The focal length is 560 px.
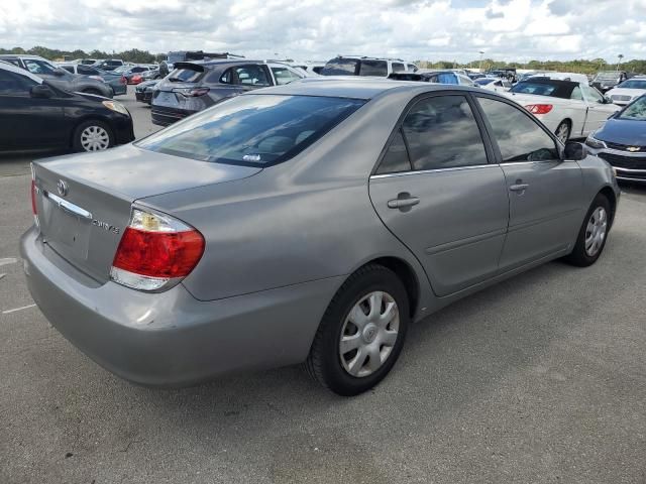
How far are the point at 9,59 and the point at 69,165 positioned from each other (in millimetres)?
18140

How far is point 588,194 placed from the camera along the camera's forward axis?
15.0 feet

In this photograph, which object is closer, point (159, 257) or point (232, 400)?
point (159, 257)

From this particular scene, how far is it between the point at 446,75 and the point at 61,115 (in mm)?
10799

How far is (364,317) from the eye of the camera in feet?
9.32

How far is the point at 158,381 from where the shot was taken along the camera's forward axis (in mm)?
2264

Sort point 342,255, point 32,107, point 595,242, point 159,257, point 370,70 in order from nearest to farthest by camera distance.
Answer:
point 159,257, point 342,255, point 595,242, point 32,107, point 370,70

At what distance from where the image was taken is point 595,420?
9.07 ft

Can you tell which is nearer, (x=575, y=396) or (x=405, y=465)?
(x=405, y=465)

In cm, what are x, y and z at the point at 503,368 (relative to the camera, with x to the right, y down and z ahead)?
(104, 73, 323)

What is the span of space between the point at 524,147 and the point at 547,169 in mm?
266

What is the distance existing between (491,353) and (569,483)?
1123mm

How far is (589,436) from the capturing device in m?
2.65

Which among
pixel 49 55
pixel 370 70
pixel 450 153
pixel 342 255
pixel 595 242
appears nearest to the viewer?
pixel 342 255

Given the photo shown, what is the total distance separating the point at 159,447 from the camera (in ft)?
8.23

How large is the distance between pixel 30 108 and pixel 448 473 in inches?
344

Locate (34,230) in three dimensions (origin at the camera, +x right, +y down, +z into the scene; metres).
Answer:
(-1.59, -0.06, 3.10)

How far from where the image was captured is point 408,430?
2.65 meters

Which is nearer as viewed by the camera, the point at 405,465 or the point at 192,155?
the point at 405,465

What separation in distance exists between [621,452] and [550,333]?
3.99 feet

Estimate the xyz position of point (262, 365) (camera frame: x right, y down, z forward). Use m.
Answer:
(-0.27, 0.55, 2.51)

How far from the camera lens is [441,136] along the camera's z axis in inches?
131

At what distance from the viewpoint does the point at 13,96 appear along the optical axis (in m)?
8.73
